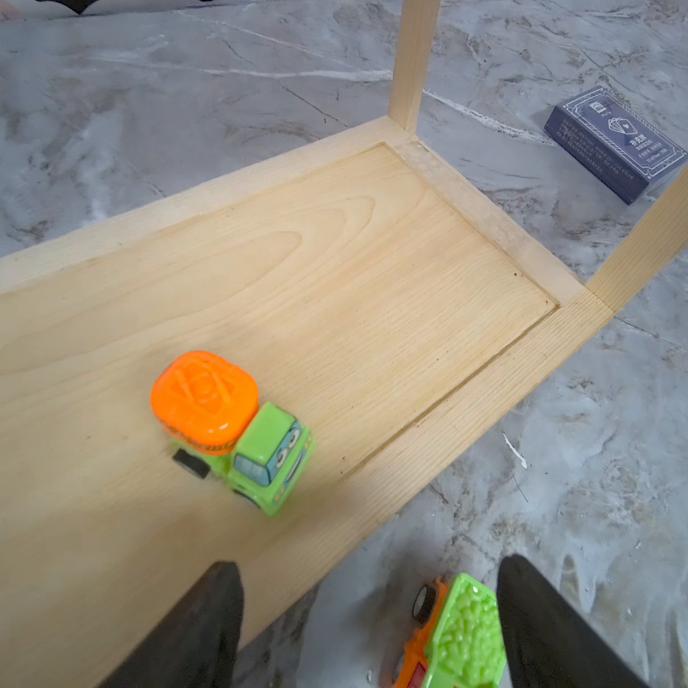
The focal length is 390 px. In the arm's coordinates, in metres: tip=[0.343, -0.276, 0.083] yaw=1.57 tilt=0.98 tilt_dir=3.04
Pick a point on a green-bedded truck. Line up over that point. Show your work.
Green-bedded truck: at (467, 630)
Spot straight below the gripper: (343, 580)
Offset right in the picture ≈ 0.040 m
Offset up in the picture ≈ -0.014 m
Picture right, in the arm's axes = (cos(yaw), sin(yaw)) = (cos(1.57), sin(1.57)) = (0.001, 1.000)
Picture up, in the arm's axes = (-sin(yaw), cos(yaw)) = (-1.000, 0.001)
Move = offset right · picture right + offset up · picture up = 0.040 · (0.001, 1.000) + (-0.014) · (-1.000, 0.001) = (0.014, 0.040) m
Target = tip + move = (0.343, -0.276) + (0.014, 0.040) = (0.357, -0.236) m
Distance to move = √(0.014² + 0.040²) = 0.042 m
Lined up before the move (within 0.02 m)? 0.042 ≥ 0.02, so no
